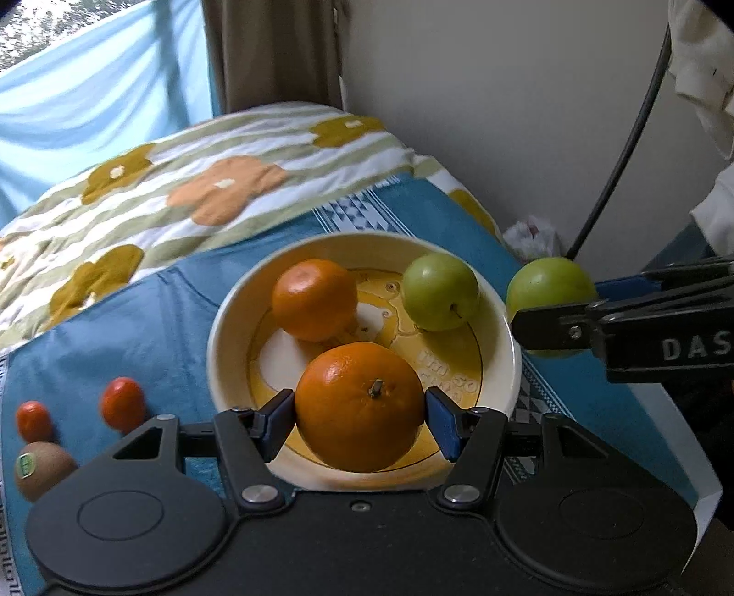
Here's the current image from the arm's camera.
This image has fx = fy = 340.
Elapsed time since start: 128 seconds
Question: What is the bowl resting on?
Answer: The bowl is on a blue cloth with patterned edges.

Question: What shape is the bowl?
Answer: The bowl is round.

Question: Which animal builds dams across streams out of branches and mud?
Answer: Beavers build dams out of branches and mud.

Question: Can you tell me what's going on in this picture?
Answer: A black gripper holds an orange fruit over a round bowl of fruit on a blue cloth, while another black gripper on the right holds a green fruit.

Question: depth of the surface at (147, 216)
I need it in cm.
Answer: 64.6

Question: I'd like to know the distance between the surface at (412, 304) and the surface at (371, 256). I need it in cm.
Answer: 7.0

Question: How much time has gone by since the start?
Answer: 128 seconds have gone by since the start.

Question: Estimate how far the surface at (162, 201) lies from the orange at (359, 405) in the physical scene. I need it in cm.
Answer: 80.0

